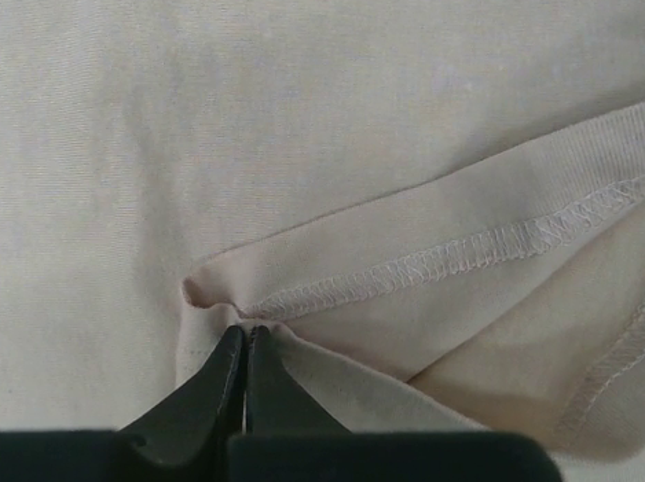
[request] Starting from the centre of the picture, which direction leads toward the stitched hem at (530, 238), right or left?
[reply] Right
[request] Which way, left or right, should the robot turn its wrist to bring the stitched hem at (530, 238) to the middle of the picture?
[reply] Right
